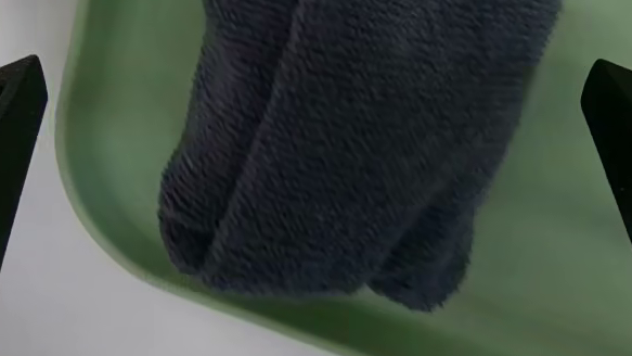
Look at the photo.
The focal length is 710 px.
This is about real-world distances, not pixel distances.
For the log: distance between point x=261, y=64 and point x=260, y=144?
0.013 m.
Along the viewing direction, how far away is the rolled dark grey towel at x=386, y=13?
0.098 m.
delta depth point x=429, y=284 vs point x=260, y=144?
0.025 m.
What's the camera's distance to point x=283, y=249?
0.119 m.
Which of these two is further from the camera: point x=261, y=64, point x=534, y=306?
Point x=534, y=306.
